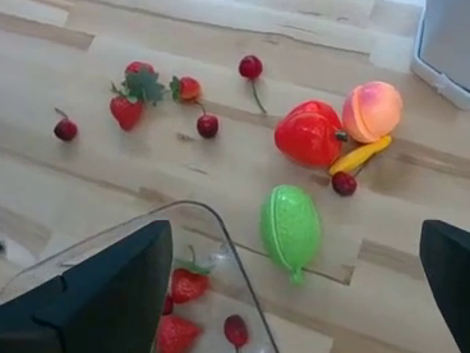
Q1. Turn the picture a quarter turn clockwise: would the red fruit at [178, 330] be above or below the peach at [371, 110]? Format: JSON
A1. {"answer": "above"}

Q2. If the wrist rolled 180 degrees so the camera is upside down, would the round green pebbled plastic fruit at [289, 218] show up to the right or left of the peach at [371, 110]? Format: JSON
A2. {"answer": "right"}

